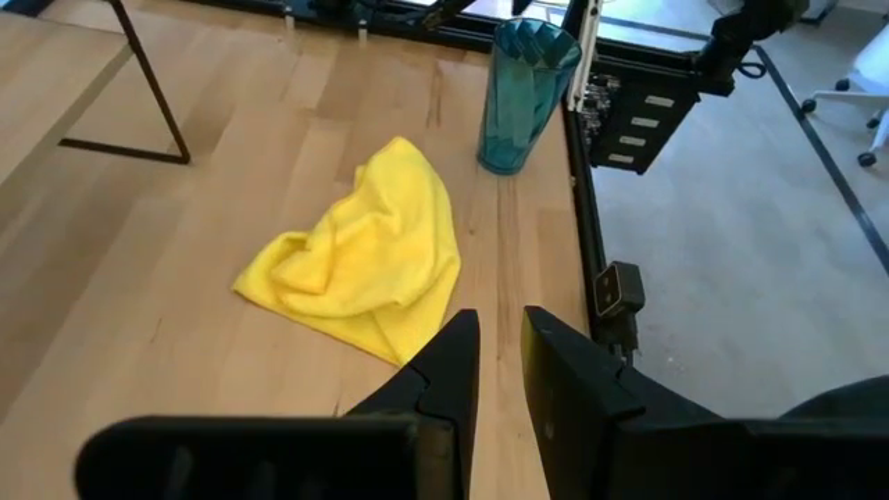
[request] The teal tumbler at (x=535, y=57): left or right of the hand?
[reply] Right.
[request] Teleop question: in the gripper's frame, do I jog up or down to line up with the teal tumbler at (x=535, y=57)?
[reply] Up.
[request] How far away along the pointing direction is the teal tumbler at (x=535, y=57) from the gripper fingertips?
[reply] 42.2cm.
